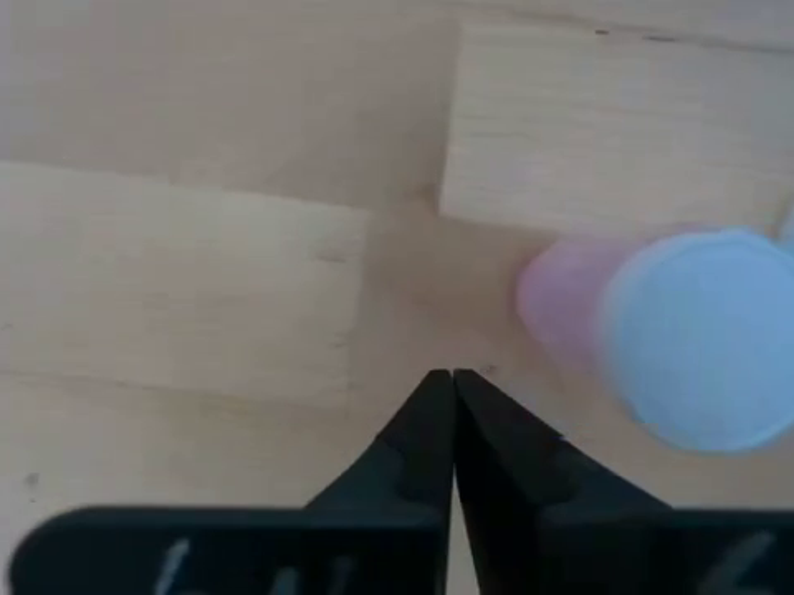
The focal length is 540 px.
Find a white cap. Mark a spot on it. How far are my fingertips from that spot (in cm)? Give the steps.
Where the fingertips would meet: pixel (459, 386), depth ~ 10.9 cm
White cap: pixel (713, 314), depth ~ 6.2 cm
Forward = object depth - fingertip depth = 6.2 - 10.9 = -4.7 cm
Right of the fingertips ~ 2.5 cm
Down from the fingertips ~ -1.6 cm
Distance = sqrt(forward**2 + right**2 + down**2) = sqrt((-4.7)**2 + 2.5**2 + (-1.6)**2) = 5.6 cm
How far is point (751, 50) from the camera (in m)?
0.119
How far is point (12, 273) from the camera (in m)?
0.121
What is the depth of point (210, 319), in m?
0.123
